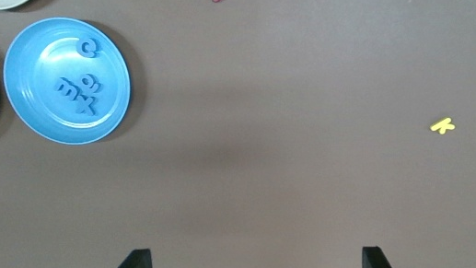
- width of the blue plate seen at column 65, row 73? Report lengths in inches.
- 7.7 in.
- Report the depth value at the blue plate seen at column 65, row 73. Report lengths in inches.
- 22.1 in.
